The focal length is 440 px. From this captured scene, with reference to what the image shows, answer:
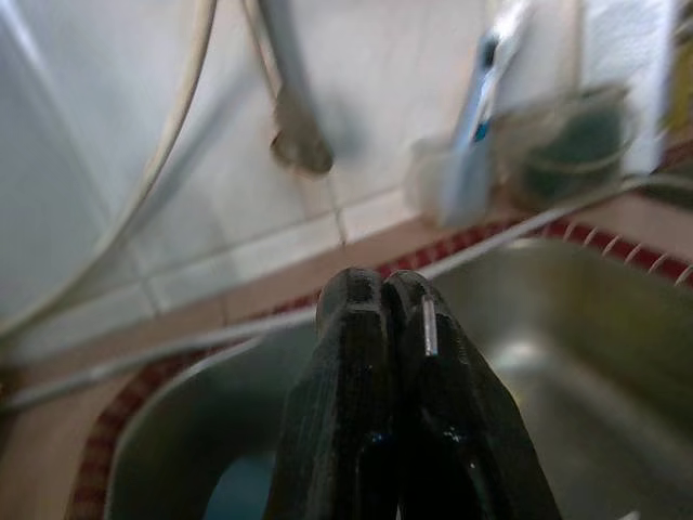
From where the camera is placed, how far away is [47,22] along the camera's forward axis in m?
0.305

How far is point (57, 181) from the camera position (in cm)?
34.0

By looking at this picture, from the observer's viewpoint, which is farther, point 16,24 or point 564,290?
point 564,290

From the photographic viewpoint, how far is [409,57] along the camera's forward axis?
0.404 m

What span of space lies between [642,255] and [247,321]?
318mm

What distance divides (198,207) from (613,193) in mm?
381

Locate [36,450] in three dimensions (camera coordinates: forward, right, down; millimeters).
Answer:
(287, -206, 126)

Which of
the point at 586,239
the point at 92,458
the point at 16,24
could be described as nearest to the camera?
the point at 92,458

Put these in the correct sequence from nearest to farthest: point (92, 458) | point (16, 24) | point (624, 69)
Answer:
point (92, 458)
point (16, 24)
point (624, 69)

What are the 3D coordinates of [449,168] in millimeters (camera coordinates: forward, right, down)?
(392, 91, -82)

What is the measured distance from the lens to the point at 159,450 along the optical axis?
311mm

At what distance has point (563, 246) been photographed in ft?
1.253

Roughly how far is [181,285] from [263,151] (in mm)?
146

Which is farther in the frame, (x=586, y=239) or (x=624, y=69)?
(x=624, y=69)

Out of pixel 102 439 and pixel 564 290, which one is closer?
pixel 102 439

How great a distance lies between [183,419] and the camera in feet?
1.090

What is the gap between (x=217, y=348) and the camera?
0.350 metres

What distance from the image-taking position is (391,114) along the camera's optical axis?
1.372 ft

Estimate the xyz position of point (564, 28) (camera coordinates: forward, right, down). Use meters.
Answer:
(0.452, 0.227, -0.242)

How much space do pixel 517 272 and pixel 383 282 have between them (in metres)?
0.340

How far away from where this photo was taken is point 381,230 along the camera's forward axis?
45.8 centimetres

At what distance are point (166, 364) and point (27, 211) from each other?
162 mm

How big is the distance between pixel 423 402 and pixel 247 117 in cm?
35.3
